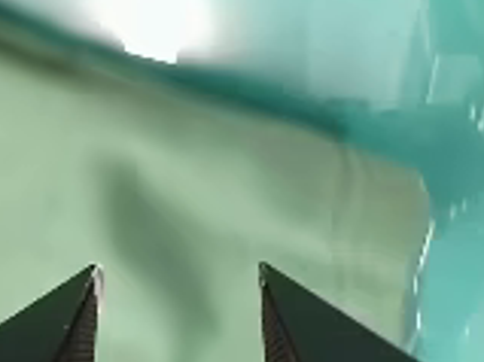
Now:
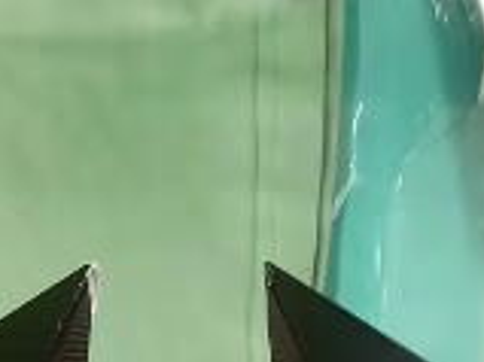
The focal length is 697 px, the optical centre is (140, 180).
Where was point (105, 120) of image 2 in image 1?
out of view
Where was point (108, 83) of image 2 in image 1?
hidden
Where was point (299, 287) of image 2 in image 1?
on the gripper
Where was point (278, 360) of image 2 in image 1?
on the gripper
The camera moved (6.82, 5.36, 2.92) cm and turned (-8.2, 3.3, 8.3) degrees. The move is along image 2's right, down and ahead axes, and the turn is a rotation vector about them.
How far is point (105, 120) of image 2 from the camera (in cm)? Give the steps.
Match in image 1: out of view, so can't triangulate
Estimated depth: about 26.4 cm
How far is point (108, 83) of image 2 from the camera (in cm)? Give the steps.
Match in image 1: hidden, so can't triangulate
Estimated depth: about 25.8 cm
